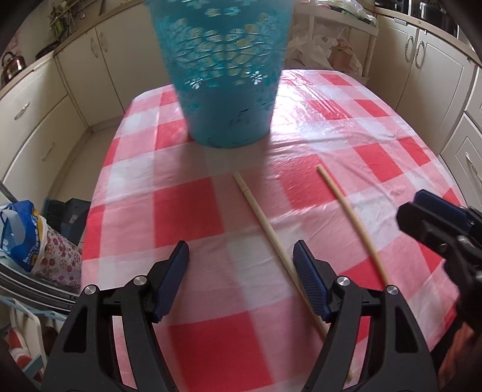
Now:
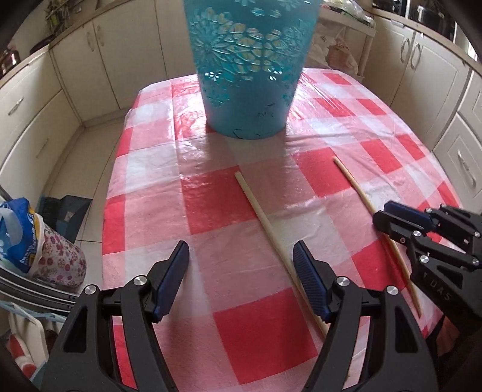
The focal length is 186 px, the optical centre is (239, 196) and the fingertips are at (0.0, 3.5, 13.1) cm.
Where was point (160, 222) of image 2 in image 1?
[132, 234]
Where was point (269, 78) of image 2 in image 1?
[236, 82]
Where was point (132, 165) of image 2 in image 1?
[114, 176]
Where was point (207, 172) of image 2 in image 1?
[178, 183]
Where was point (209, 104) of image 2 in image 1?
[184, 113]
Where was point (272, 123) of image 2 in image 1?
[249, 130]
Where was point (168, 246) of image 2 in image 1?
[136, 257]
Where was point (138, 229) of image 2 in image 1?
[111, 239]
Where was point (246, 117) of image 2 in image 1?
[218, 126]
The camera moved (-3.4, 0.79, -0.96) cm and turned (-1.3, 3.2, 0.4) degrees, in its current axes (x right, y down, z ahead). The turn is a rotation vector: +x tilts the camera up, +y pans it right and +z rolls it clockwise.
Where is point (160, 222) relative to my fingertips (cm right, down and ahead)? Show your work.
Match in image 1: (132, 234)
Lens distortion: too large to triangulate
Depth ≈ 13.7 cm
Right of the camera ≈ -6.3 cm
Down from the camera ≈ 2.1 cm
From the fingertips = (right, down, depth) - fingertips = (-6.3, 2.1, 13.7) - (0.0, 3.5, 13.1) = (-6.3, -1.4, 0.6) cm
Between the fingers? no
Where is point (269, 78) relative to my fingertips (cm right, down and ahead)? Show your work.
Match in image 1: (236, 82)
Lens distortion: too large to triangulate
Depth ≈ 13.1 cm
Right of the camera ≈ 2.4 cm
Down from the camera ≈ -9.8 cm
From the fingertips = (right, down, depth) - fingertips = (2.4, -9.8, 13.1) - (0.0, 3.5, 13.1) = (2.4, -13.3, 0.0) cm
Between the fingers? no
